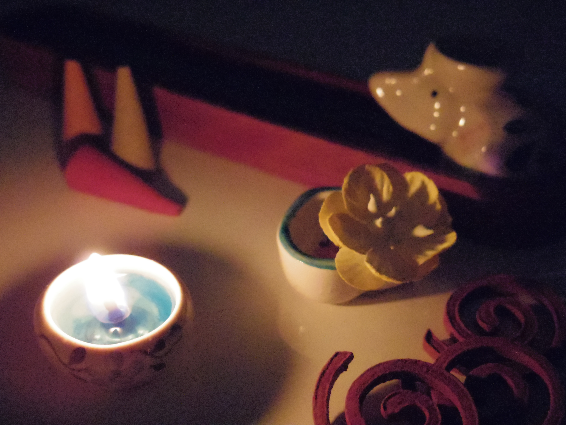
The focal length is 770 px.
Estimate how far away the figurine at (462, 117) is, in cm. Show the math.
Endpoints: (375, 73), (519, 170)
Real size: about 4.5 cm
Apparent size = sqrt((519 - 375)^2 + (170 - 73)^2) = 174 px
Distance = focal length * real size / apparent size = 770 * 4.5 / 174 = 19.9 cm
